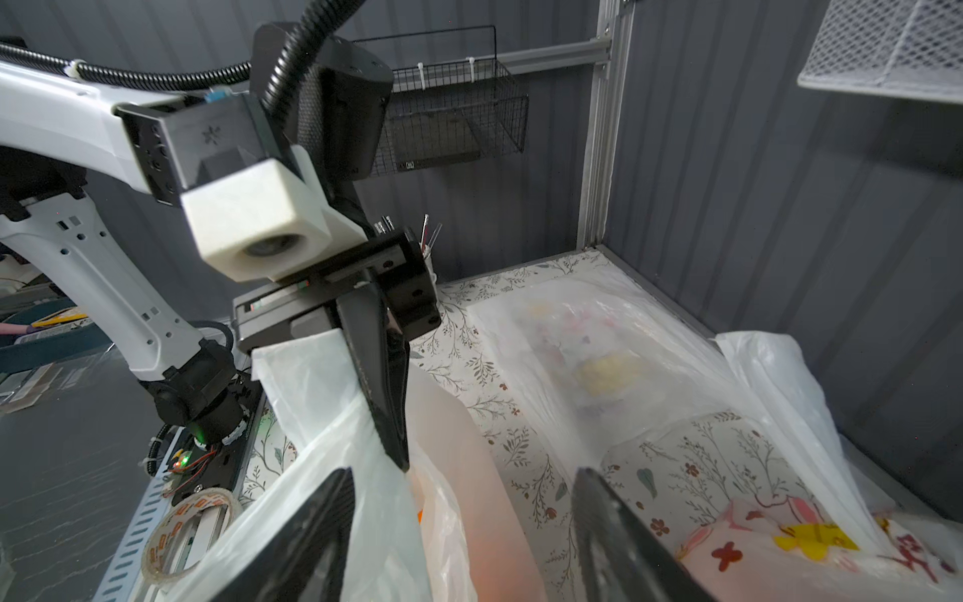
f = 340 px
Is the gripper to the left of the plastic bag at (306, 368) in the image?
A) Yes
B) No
B) No

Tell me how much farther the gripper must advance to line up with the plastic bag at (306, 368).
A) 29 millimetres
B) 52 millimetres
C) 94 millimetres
B) 52 millimetres

